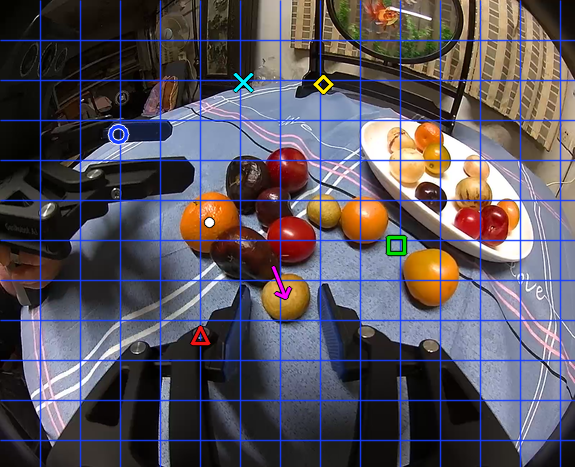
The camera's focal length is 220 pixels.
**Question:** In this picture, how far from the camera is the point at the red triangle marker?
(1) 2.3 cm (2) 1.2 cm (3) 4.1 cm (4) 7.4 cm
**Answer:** (4) 7.4 cm

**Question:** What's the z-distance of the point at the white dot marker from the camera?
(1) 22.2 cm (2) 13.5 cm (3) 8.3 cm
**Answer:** (2) 13.5 cm

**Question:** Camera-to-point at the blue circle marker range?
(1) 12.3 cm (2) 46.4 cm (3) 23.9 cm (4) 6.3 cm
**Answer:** (1) 12.3 cm

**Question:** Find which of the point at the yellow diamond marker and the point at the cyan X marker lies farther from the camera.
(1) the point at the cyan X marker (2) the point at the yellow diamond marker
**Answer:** (1) the point at the cyan X marker

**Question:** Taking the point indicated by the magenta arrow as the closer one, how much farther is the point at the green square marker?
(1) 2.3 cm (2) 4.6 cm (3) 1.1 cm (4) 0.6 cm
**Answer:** (2) 4.6 cm

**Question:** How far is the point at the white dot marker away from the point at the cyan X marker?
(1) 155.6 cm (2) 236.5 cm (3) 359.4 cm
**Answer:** (1) 155.6 cm

